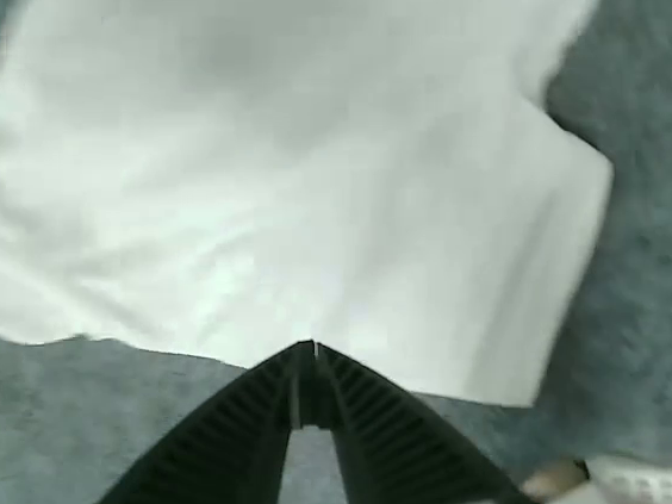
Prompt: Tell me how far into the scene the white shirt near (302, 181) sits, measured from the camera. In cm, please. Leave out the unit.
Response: 18.9

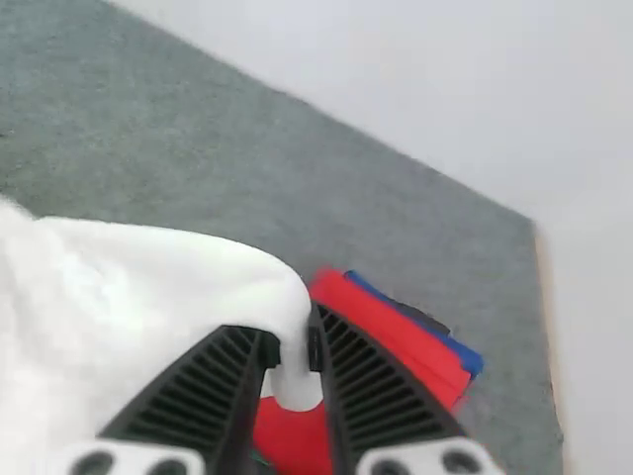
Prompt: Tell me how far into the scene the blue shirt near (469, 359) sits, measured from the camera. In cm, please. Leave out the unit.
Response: 36.9

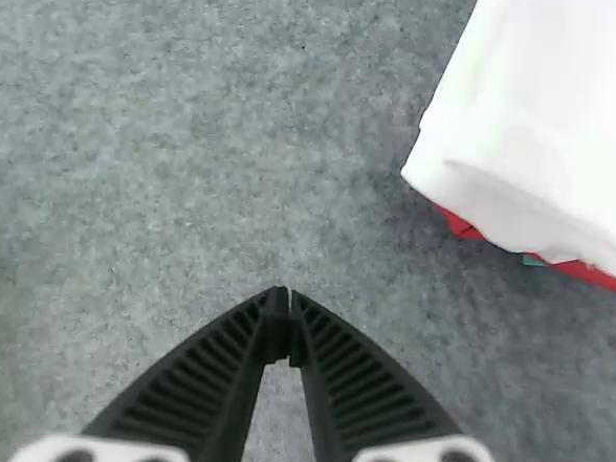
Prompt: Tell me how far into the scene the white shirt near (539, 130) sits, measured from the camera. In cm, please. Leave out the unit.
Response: 13.9

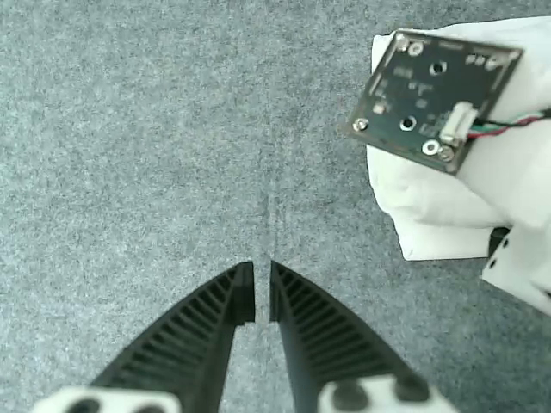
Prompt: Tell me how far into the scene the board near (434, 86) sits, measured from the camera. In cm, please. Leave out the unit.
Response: 13.5

